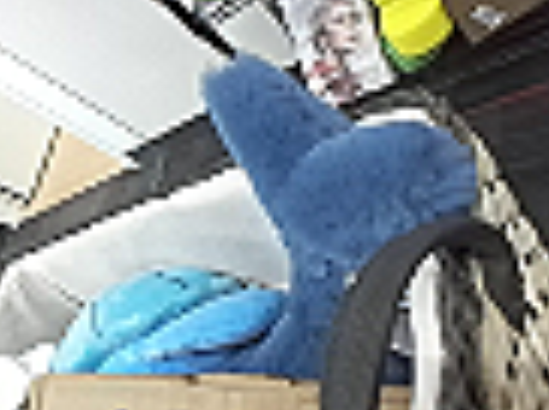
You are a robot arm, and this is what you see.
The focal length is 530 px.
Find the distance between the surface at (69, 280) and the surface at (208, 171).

1.50 meters

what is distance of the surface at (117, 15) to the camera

1.56 meters

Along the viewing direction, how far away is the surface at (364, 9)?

1.08 meters

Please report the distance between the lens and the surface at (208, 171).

1.90 meters

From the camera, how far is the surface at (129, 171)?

2.39 meters

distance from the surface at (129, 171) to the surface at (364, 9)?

1.58 meters

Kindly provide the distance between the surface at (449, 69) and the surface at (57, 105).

1.45 meters

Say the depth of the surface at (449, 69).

1.06 meters

